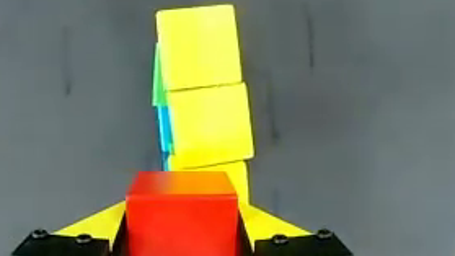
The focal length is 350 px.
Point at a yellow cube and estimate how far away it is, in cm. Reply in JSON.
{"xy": [196, 36], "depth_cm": 13.0}
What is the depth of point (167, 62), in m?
0.129
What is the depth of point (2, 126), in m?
0.207
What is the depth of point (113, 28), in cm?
21.4
